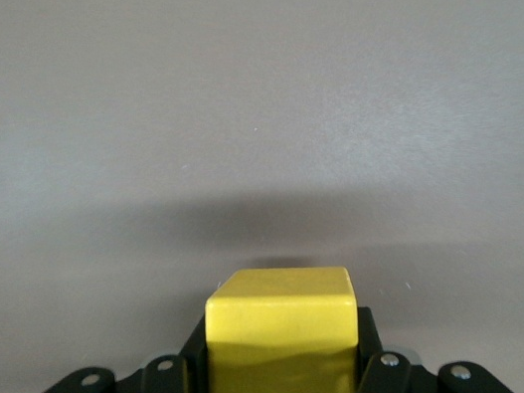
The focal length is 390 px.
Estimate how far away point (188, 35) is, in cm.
22.6
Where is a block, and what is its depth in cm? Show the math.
Position in the image: (281, 324)
Opposite edges: (207, 345), (356, 345)
Size in the image = 356 - 207 = 149 px
True size ~ 5.0 cm
Depth = focal length * true size / size in the image = 390 * 5.0 / 149 = 13.1 cm
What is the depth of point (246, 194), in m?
0.227
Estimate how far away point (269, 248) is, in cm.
22.7
